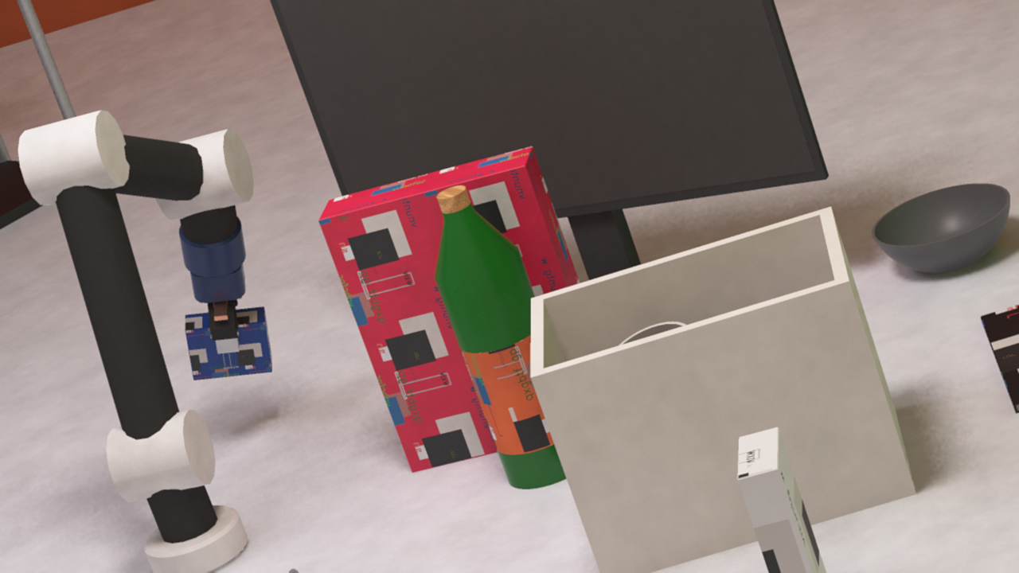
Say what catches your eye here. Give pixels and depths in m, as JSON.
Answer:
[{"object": "box", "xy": [229, 362], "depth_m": 3.771}, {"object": "monitor", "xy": [560, 95], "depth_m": 3.670}]

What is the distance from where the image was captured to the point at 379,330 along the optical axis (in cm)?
350.8

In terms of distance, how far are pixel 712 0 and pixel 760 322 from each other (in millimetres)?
570

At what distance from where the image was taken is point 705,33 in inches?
140.23

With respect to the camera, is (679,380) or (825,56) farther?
(825,56)

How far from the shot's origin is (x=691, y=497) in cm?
313.8

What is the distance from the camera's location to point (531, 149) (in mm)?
3457

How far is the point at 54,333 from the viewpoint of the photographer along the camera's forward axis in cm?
437.7

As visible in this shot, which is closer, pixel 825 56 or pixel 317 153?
pixel 825 56

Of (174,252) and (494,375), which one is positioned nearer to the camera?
(494,375)

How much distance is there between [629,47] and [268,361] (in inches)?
21.35

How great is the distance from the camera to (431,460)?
140.11 inches

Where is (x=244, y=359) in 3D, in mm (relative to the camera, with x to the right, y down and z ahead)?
(-292, 80, 3770)

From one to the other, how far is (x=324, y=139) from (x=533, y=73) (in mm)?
287

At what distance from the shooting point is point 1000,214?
3558 mm

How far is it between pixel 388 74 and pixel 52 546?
0.631 m

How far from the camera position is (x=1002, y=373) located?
329.4cm

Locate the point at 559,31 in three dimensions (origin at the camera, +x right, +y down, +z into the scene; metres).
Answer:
(0.053, -0.271, 3.634)
